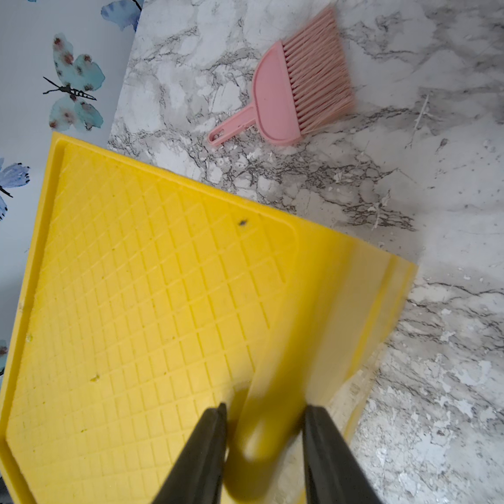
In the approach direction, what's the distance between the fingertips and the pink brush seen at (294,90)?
Approx. 31.7 cm
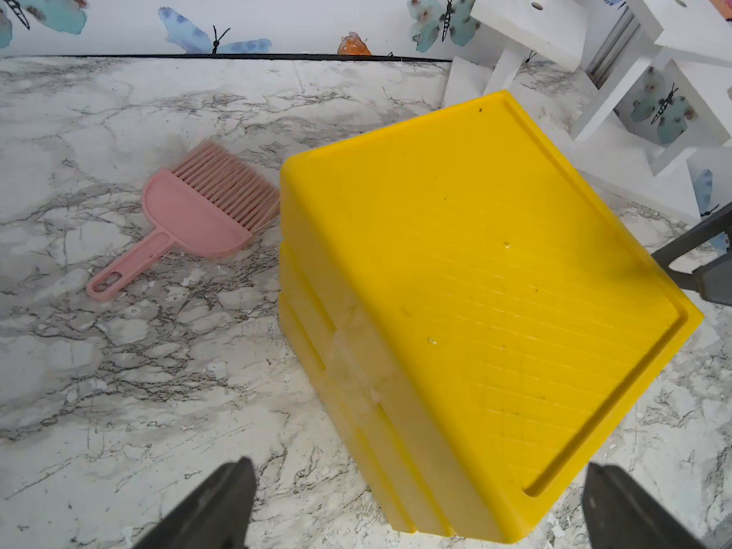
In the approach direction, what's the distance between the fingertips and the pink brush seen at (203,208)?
Approx. 33.1 cm
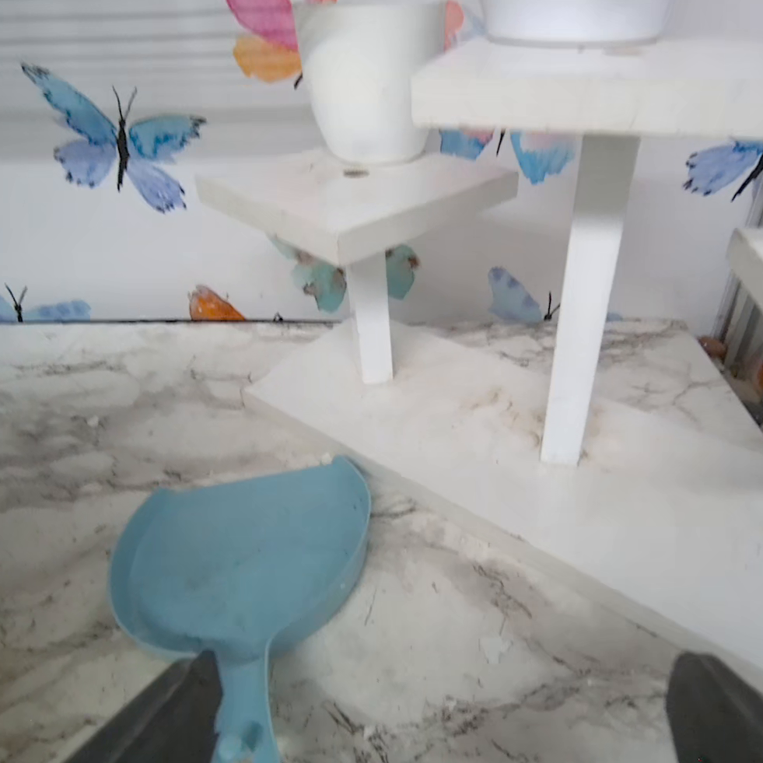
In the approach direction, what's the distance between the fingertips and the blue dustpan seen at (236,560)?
Approx. 16.6 cm
